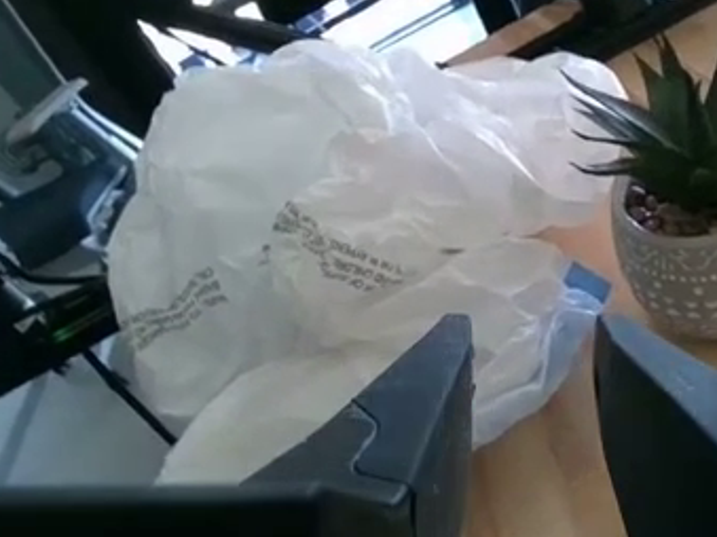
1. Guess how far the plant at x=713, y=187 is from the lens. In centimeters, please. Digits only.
25.7
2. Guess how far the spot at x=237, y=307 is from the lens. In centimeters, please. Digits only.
38.4
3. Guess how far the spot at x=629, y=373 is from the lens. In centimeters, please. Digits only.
8.3
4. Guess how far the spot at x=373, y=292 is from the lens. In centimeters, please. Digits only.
34.8
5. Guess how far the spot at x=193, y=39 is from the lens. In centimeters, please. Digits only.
53.0
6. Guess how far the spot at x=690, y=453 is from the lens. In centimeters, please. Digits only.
6.7
